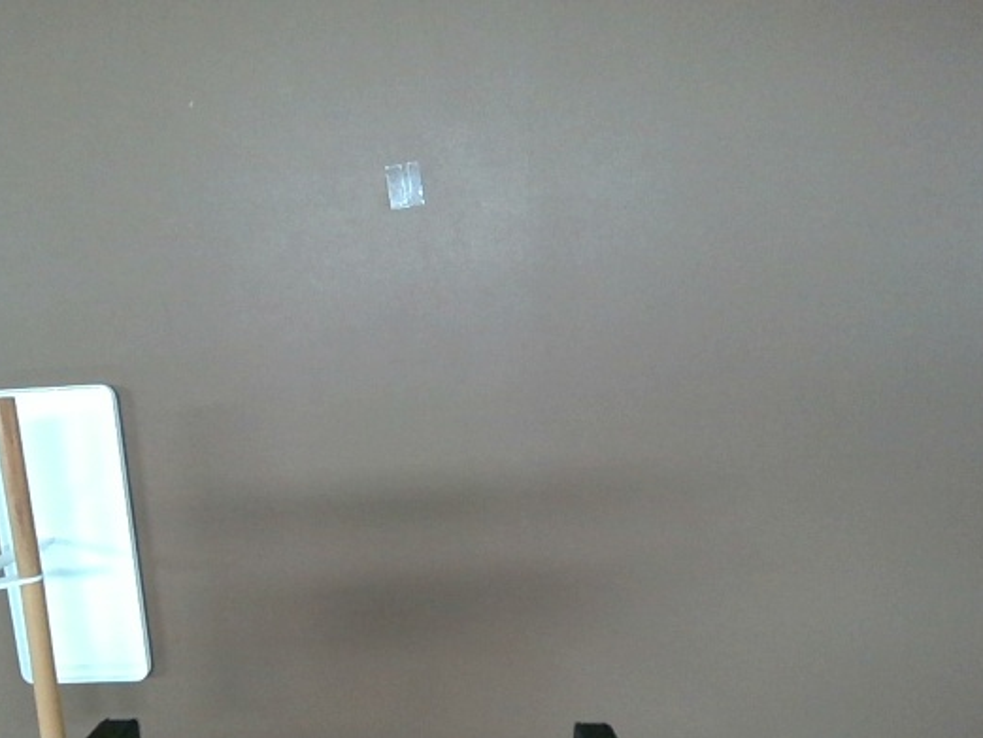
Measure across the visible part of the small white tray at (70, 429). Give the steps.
Physical span ≈ 23.9 cm
Opposite edges: (45, 387), (83, 682)
Span in pixels = √((83 − 45)² + (682 − 387)²) = 297 px
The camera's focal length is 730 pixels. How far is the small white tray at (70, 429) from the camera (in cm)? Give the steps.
Depth = focal length × physical span / span in pixels = 730 × 23.9 / 297 = 58.7 cm
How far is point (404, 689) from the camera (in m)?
0.588
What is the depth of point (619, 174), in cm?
51.2
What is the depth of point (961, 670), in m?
0.567
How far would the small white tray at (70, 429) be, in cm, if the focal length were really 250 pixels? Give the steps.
Depth = focal length × physical span / span in pixels = 250 × 23.9 / 297 = 20.1 cm
